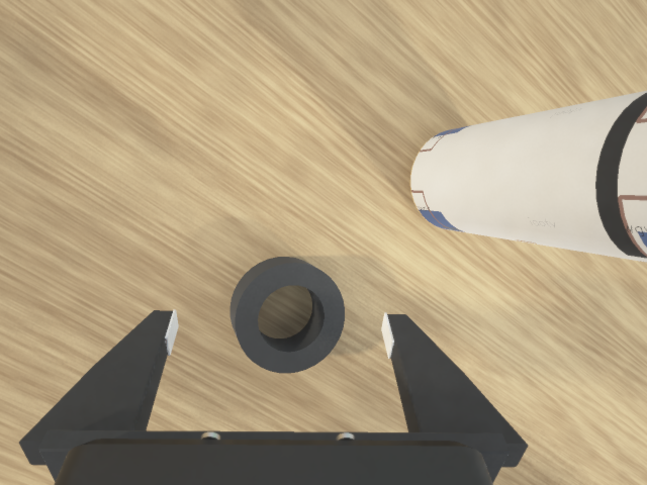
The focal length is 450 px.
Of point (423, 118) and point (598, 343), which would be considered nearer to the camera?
point (423, 118)

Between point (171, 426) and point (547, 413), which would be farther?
point (547, 413)

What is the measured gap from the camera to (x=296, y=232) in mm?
223

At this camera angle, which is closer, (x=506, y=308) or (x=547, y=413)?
(x=506, y=308)

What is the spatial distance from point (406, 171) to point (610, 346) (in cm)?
18.6

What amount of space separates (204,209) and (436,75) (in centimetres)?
13.8

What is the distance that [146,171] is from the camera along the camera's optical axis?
197mm

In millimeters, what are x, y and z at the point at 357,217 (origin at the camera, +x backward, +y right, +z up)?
(-232, 17, 13)

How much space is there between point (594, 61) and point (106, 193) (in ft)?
0.906

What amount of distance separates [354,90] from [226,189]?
0.264 ft

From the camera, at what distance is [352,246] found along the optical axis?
0.766 feet

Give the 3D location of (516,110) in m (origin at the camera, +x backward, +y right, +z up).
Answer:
(-0.255, 0.106, 0.073)

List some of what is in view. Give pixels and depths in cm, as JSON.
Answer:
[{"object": "can", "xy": [591, 177], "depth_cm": 13.6}]

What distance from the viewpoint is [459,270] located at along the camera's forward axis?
0.256 meters

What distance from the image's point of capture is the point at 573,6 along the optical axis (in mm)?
259

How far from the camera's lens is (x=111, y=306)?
19.9 centimetres

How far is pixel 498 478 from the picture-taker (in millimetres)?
285

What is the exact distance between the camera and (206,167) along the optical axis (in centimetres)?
20.5
